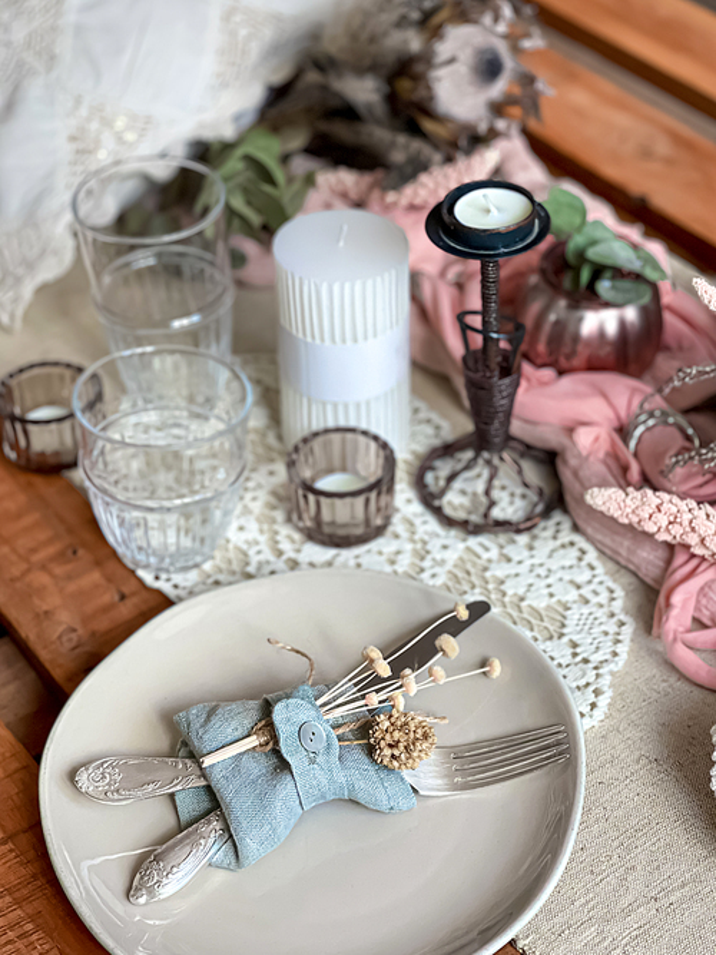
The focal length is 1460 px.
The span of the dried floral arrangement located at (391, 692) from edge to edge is 5.6 cm.
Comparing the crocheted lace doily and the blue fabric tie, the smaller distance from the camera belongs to the blue fabric tie.
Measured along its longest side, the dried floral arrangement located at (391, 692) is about 14.3 cm.
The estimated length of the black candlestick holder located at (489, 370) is 18.7 cm.
